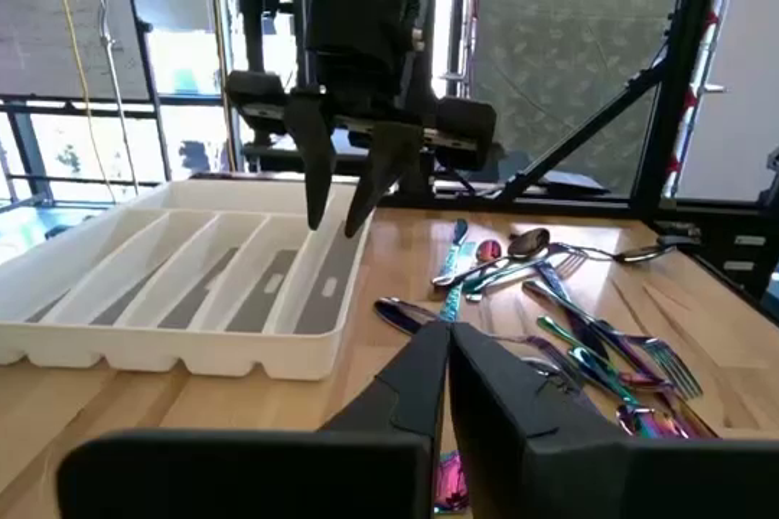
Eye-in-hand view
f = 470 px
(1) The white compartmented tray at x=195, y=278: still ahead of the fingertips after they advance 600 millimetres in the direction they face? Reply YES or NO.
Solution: NO
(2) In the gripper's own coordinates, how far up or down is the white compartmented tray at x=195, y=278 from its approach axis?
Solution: down by 124 millimetres
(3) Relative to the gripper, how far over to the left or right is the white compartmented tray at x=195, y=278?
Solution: left by 228 millimetres
